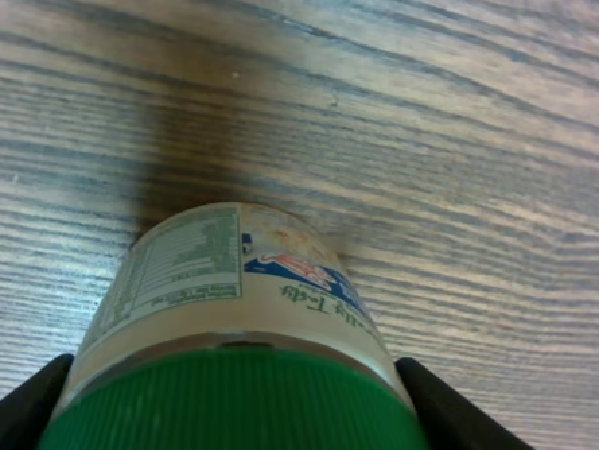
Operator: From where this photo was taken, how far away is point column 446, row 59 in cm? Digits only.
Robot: 11.1
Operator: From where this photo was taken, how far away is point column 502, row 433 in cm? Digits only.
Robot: 6.8
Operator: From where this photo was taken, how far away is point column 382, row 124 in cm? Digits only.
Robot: 11.5
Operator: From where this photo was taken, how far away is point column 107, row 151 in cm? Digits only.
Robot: 10.6
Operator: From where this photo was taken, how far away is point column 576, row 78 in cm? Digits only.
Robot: 11.9
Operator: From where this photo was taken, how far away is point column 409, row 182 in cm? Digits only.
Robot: 12.3
